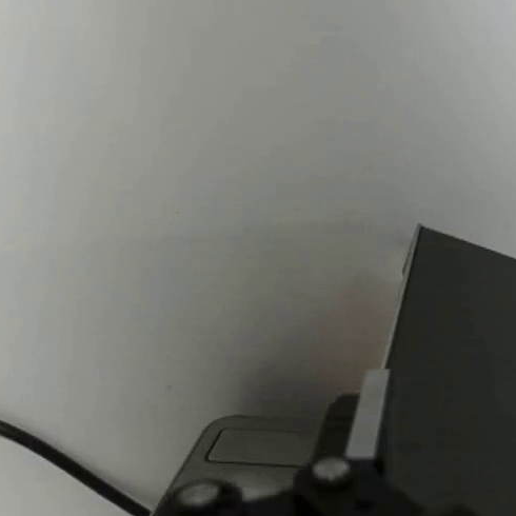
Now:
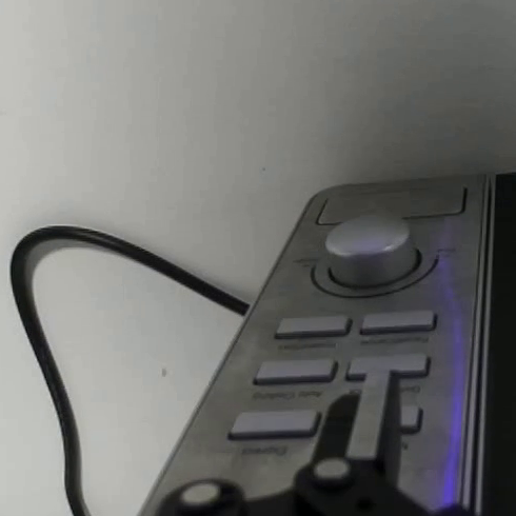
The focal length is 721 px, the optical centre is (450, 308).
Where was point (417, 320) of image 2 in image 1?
out of view
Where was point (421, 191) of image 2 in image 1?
[306, 433]
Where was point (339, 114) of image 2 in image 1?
[243, 354]
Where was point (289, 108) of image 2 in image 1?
[198, 344]
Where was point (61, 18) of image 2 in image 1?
[2, 246]
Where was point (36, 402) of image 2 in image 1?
out of view
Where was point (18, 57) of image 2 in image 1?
out of view
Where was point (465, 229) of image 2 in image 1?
hidden
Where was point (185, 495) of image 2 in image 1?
on the gripper
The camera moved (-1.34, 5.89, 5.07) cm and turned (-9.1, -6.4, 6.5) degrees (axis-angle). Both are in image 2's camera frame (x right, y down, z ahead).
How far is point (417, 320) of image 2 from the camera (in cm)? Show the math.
Match in image 1: out of view, so can't triangulate
Depth by eye ≈ 22.0 cm
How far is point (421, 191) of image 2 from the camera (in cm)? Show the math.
Match in image 1: (306, 433)
Lens distortion: small
Without the rotation = (306, 433) rotated by (9.1, 6.4, -6.5) degrees = (398, 327)
Disparity in y = 327 - 191 = 136 px
Pixels from centre = 327 - 308 = 19 px
Depth = (focal length · move down - pixels from centre · move ahead) / disparity = (721 · 5.89 - 19 · 5.07) / 136 = (4246.69 - 96.33) / 136 = 4150.36 / 136 = 30.5 cm
